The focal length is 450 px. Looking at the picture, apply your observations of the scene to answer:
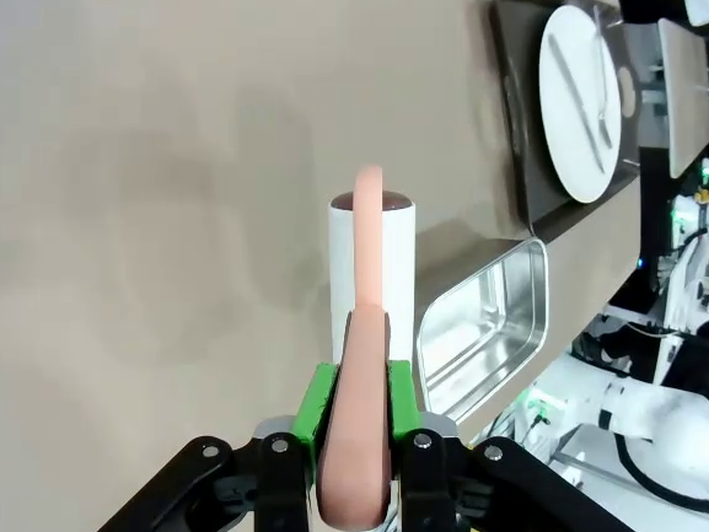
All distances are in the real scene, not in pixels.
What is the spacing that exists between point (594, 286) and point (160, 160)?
64.0 cm

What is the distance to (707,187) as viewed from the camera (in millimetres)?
1565

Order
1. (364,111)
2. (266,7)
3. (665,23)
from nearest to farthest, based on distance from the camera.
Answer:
(266,7) → (364,111) → (665,23)

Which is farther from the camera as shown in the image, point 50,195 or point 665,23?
point 665,23

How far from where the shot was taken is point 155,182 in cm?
23.9

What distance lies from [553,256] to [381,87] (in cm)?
33.4

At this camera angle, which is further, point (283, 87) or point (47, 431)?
point (283, 87)

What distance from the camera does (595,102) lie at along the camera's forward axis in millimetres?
524

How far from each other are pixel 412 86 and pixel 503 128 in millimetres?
133

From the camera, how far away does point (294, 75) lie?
0.28m

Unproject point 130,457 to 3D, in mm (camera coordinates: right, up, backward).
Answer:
(-148, -127, -251)

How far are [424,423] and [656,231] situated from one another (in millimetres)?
1815

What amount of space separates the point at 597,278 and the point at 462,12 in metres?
0.47

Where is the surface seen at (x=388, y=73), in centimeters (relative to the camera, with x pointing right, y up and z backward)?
(2.7, 15.0, -32.6)

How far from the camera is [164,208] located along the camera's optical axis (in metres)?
0.24

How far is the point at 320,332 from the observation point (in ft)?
1.08

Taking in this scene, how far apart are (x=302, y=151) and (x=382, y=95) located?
0.09 meters

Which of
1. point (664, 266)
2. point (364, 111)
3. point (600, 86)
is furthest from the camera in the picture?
point (664, 266)

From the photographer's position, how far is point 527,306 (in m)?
0.44

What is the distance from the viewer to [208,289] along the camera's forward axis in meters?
0.27

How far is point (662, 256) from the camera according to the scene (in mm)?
1497

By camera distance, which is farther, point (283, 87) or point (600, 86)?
point (600, 86)

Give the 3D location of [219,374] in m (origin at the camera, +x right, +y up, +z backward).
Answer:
(-0.091, -0.072, -0.284)
